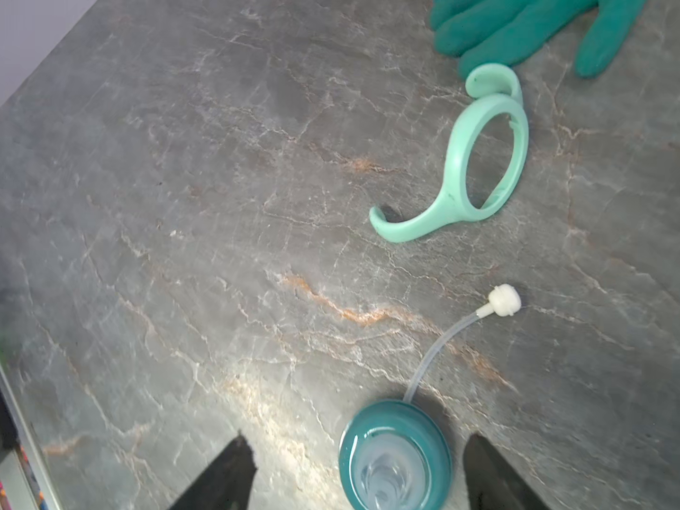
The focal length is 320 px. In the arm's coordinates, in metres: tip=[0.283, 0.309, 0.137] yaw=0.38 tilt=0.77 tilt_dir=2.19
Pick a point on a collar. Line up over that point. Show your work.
Collar: pixel (394, 468)
Going straight down, the gripper lands at: (394, 417)
Gap right in the image ≈ -0.001 m
Gap up in the image ≈ -0.024 m
Image right, in the arm's axes = (cos(yaw), sin(yaw)) = (cos(0.38), sin(0.38)) = (0.929, 0.371)
Image up, in the arm's axes = (-sin(yaw), cos(yaw)) = (-0.371, 0.929)
Move = gap right × image right + gap up × image up = -0.001 × (0.929, 0.371) + (-0.024) × (-0.371, 0.929) = (0.008, -0.023) m
Target = tip + move = (0.283, 0.309) + (0.008, -0.023) = (0.291, 0.286) m
Length of the move = √(0.008² + (-0.023)²) = 0.024 m
Lined up before moving (within 0.02 m)? 0.024 ≥ 0.02, so no
